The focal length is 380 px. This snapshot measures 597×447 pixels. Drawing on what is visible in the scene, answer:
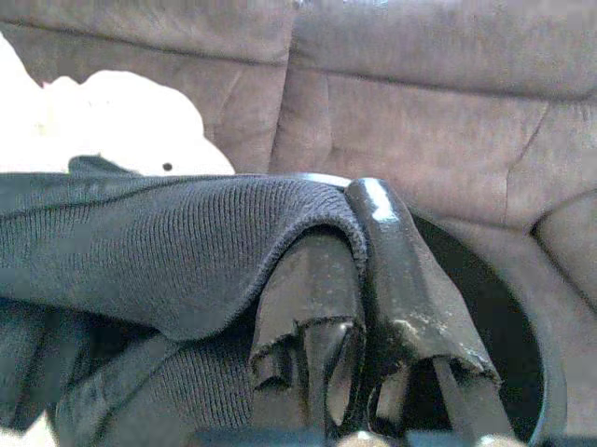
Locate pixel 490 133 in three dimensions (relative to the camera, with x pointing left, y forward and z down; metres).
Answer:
(-0.431, 0.863, -0.195)

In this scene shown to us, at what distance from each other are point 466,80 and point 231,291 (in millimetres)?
933

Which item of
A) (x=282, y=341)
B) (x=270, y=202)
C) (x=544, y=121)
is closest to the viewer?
(x=282, y=341)

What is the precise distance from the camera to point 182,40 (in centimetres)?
91.8

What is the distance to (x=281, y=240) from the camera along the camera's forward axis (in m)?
0.07

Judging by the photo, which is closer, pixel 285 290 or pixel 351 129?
pixel 285 290

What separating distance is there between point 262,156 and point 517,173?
1.951 feet

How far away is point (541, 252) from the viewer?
2.726 feet

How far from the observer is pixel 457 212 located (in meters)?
0.90

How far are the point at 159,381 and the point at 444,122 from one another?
89.5 cm

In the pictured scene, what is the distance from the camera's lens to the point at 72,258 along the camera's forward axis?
11.2 centimetres

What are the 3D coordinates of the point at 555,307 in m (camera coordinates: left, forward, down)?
(-0.455, 0.678, 0.158)

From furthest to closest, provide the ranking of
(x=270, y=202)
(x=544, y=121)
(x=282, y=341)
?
(x=544, y=121)
(x=270, y=202)
(x=282, y=341)

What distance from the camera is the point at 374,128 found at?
0.89 metres

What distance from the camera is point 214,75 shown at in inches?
36.44

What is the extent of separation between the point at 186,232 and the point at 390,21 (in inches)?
36.39

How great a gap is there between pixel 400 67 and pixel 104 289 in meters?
0.90

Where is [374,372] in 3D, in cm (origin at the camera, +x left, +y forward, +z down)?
(-1.2, 6.0, 2.4)

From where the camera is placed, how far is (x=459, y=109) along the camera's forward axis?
86.9cm

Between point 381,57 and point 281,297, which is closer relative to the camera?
point 281,297

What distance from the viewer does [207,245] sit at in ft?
0.29

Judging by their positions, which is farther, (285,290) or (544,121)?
(544,121)

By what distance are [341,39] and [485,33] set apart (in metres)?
0.32
